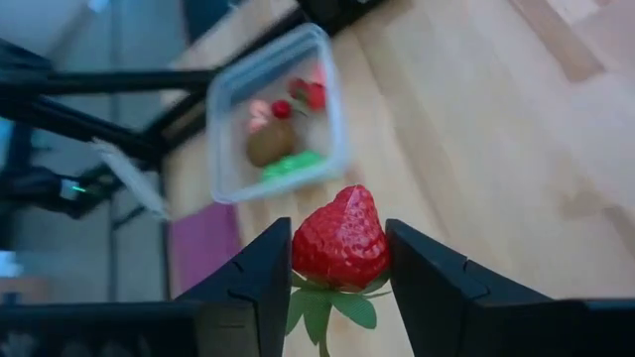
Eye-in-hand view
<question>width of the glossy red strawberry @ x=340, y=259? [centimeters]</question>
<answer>2.8 centimeters</answer>
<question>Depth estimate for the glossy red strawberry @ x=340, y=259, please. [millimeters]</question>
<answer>89 millimeters</answer>
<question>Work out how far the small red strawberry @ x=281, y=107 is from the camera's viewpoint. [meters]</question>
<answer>0.407 meters</answer>
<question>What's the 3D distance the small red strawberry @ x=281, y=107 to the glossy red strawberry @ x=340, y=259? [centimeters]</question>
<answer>34.1 centimeters</answer>
